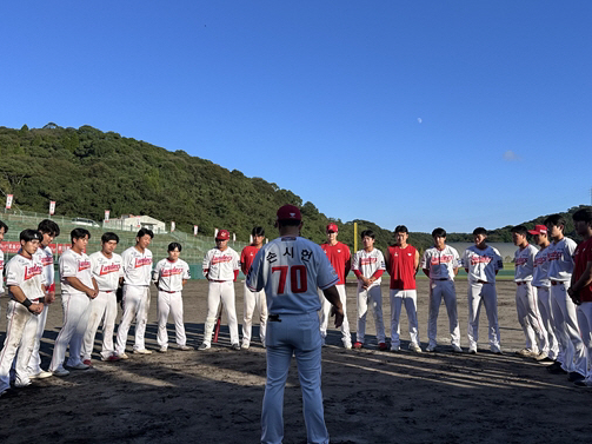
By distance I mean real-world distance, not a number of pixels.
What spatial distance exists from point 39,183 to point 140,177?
688 inches

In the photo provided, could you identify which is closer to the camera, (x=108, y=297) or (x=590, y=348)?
(x=590, y=348)

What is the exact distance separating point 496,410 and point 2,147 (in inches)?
3352

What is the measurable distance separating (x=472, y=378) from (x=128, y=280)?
20.4 feet

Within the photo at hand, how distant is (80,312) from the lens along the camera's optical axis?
7827mm

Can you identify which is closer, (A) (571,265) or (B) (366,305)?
(A) (571,265)

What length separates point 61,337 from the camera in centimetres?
763

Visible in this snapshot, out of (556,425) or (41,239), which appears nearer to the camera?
(556,425)

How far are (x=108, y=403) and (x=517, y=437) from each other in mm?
4490

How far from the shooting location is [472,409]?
17.6ft

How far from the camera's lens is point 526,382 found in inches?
264

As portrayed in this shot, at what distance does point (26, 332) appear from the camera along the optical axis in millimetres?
6865

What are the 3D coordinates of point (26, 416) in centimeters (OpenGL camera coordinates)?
(-297, -214, -540)

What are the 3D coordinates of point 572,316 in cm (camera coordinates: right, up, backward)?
(412, -140, -705)

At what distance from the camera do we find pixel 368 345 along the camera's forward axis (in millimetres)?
9895

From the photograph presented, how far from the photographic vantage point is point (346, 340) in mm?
9459

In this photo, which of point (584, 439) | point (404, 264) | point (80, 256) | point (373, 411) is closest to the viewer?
point (584, 439)

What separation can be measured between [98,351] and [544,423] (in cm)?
809

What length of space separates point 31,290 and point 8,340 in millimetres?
718

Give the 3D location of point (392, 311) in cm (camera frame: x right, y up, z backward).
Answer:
(194, -179, -955)

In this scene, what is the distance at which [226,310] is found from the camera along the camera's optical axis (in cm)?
990

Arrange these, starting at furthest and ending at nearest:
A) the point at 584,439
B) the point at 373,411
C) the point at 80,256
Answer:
the point at 80,256, the point at 373,411, the point at 584,439

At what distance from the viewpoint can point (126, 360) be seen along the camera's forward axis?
856 cm
